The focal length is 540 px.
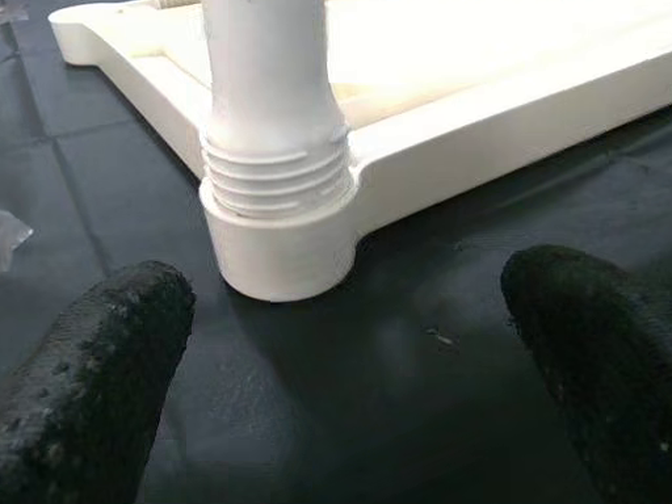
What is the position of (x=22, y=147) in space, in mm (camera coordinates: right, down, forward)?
(-180, -60, 297)

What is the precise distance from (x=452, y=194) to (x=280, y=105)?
108 mm

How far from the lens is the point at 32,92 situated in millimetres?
363

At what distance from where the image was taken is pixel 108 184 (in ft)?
0.852

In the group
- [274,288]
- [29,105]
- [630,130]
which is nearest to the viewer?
[274,288]

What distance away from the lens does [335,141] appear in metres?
0.157

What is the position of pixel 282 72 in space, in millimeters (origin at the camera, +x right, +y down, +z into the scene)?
(-14, -47, 138)

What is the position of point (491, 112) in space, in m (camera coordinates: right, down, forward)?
(0.062, -0.056, 0.214)

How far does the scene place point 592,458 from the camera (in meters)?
0.078

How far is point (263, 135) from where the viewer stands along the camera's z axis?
0.148 m

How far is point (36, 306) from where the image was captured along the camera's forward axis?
0.630 feet

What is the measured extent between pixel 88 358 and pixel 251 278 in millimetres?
114

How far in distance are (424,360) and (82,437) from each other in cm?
12.2

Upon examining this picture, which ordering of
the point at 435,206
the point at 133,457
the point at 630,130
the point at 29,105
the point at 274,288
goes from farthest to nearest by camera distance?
the point at 29,105 → the point at 630,130 → the point at 435,206 → the point at 274,288 → the point at 133,457

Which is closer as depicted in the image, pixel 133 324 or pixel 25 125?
pixel 133 324

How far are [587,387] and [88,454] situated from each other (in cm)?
6.7

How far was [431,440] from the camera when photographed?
150mm

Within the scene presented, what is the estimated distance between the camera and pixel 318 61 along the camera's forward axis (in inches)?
5.62

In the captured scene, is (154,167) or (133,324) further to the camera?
(154,167)

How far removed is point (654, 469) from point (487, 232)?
0.155 m

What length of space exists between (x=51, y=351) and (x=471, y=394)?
125mm

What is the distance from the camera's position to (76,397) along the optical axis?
6.1 centimetres
